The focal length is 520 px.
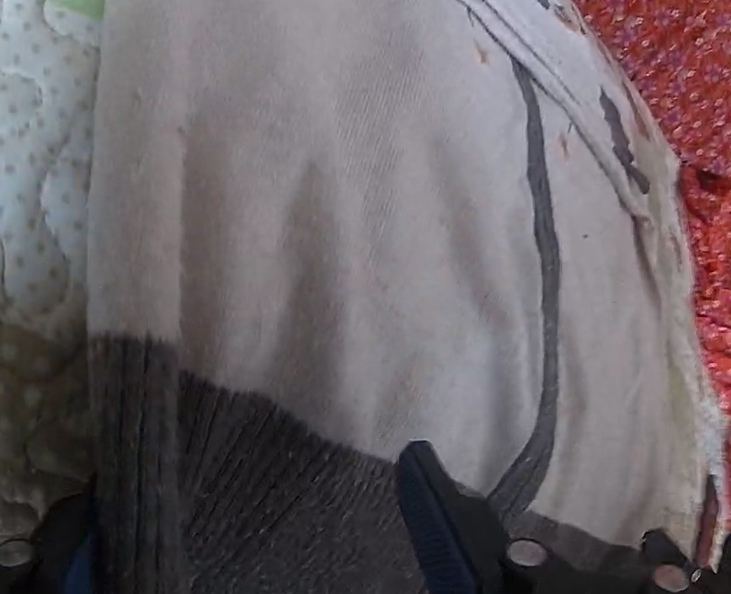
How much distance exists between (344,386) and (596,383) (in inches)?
6.60

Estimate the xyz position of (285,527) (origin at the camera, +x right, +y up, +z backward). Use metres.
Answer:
(-0.019, -0.059, -0.122)

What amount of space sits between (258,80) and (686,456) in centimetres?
52.7

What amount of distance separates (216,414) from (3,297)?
0.167 ft

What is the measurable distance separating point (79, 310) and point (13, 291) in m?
0.014

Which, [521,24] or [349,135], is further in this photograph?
[521,24]

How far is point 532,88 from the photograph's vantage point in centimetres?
27.8

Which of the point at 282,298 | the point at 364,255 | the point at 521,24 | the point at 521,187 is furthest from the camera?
the point at 521,24

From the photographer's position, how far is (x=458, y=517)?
0.277 ft

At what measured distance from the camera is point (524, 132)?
0.241 meters

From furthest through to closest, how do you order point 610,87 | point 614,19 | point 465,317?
1. point 614,19
2. point 610,87
3. point 465,317

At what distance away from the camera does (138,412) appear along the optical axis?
83 mm

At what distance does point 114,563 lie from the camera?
0.075 m

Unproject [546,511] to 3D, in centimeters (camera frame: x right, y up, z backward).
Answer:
(8.1, -8.9, -20.1)

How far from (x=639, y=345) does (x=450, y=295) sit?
215 mm

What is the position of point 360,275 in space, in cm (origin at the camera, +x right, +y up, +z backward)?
(-0.1, 0.6, -13.8)

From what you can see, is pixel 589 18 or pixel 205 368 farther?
pixel 589 18

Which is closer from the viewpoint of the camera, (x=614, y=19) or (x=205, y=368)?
(x=205, y=368)

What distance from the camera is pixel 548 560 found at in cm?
7.1

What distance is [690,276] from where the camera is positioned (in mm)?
660

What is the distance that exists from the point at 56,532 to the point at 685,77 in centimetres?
91.0

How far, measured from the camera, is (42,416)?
8.7 cm

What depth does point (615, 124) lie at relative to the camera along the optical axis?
0.370m
